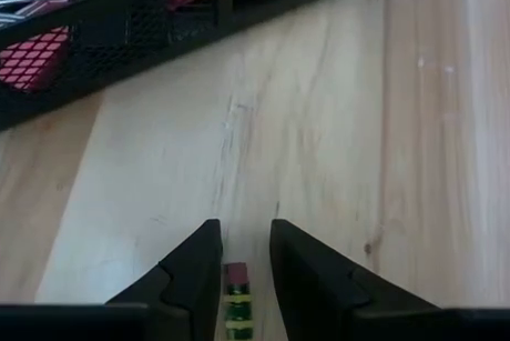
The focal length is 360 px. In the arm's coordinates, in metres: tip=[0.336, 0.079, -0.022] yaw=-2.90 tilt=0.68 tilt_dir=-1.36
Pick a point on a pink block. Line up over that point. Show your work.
Pink block: at (29, 58)
Where the gripper would land: (246, 240)
Gap right in the image: about -0.070 m
Gap up in the image: about 0.055 m
Image right, in the arm's axes = (cos(yaw), sin(yaw)) = (cos(-2.90), sin(-2.90)) = (-0.971, -0.239)
Image up, in the arm's axes = (-sin(yaw), cos(yaw)) = (0.239, -0.971)
Move = gap right * image right + gap up * image up = -0.070 * (-0.971, -0.239) + 0.055 * (0.239, -0.971) = (0.081, -0.037) m
Goal = tip + move = (0.336, 0.079) + (0.081, -0.037) = (0.417, 0.042) m
Distance to move = sqrt(0.081^2 + (-0.037)^2) = 0.089 m
Lined up before moving (within 0.02 m)? 0.089 >= 0.02, so no
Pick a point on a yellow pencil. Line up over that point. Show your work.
Yellow pencil: at (237, 317)
Where the gripper would land: (246, 240)
Gap right in the image: about -0.003 m
Gap up in the image: about -0.022 m
Image right, in the arm's axes = (cos(yaw), sin(yaw)) = (cos(-2.90), sin(-2.90)) = (-0.971, -0.239)
Image up, in the arm's axes = (-sin(yaw), cos(yaw)) = (0.239, -0.971)
Move = gap right * image right + gap up * image up = -0.003 * (-0.971, -0.239) + (-0.022) * (0.239, -0.971) = (-0.002, 0.022) m
Goal = tip + move = (0.336, 0.079) + (-0.002, 0.022) = (0.334, 0.101) m
Distance to move = sqrt((-0.002)^2 + 0.022^2) = 0.022 m
Lined up before moving (within 0.02 m)? 0.022 >= 0.02, so no
